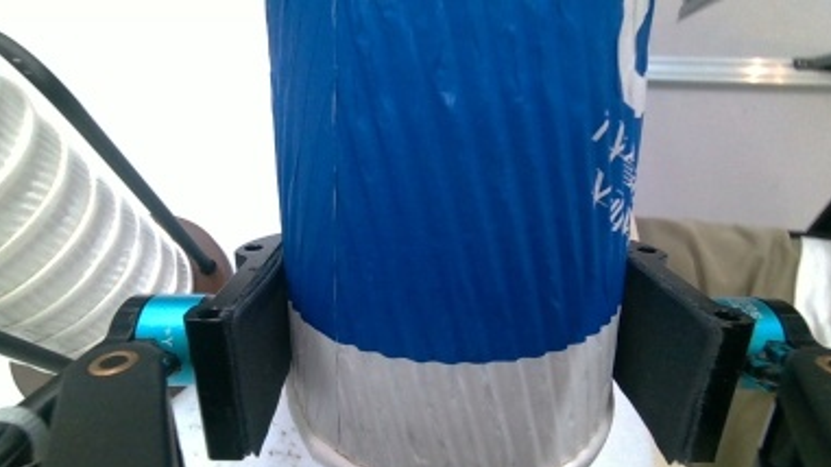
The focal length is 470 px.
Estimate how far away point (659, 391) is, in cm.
8.0
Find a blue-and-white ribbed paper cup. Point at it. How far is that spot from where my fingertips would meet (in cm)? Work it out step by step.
Where the fingertips would meet: pixel (445, 287), depth ≈ 11.2 cm
Blue-and-white ribbed paper cup: pixel (456, 103), depth ≈ 6.0 cm
Forward = object depth - fingertip depth = 6.0 - 11.2 = -5.2 cm
Right of the fingertips ≈ -0.3 cm
Down from the fingertips ≈ -2.6 cm
Total distance = √(forward² + right² + down²) = √((-5.2)² + (-0.3)² + (-2.6)²) = 5.8 cm
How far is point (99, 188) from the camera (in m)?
0.169
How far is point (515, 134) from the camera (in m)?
0.061
